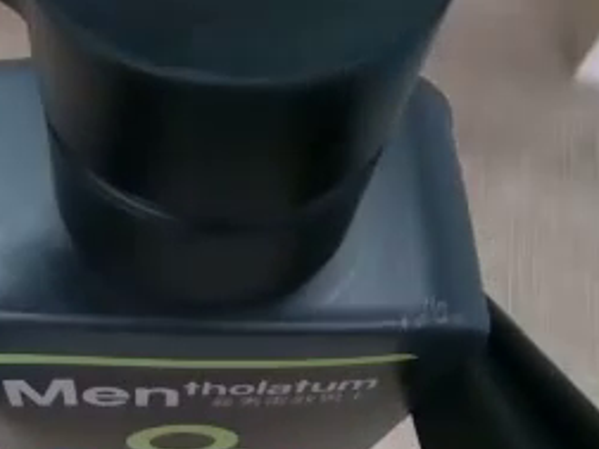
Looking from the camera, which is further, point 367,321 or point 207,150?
point 367,321

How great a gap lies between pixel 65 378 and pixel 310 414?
0.113 feet

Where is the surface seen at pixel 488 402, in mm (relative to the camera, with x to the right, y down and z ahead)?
(21, 21, 96)

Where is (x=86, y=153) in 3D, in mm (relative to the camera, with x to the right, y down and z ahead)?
(-18, -6, 64)

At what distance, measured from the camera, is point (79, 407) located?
99 mm

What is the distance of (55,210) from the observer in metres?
0.085

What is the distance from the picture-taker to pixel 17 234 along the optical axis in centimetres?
8.3

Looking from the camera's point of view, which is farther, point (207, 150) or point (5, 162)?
point (5, 162)

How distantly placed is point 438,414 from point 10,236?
6.1cm

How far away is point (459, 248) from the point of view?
94 millimetres

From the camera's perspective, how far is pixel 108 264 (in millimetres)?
79

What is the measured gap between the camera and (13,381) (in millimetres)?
90

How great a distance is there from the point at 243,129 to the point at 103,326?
0.034 metres

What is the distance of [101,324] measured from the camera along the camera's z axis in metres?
0.081

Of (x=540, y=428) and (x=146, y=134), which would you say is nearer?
(x=146, y=134)

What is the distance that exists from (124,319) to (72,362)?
0.011 meters

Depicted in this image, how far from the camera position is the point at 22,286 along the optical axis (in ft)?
0.263

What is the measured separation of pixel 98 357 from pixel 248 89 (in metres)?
0.045

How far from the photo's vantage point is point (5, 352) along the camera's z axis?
0.084m

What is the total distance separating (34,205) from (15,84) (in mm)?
17

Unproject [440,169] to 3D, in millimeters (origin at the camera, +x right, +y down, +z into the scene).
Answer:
(16, -6, 98)
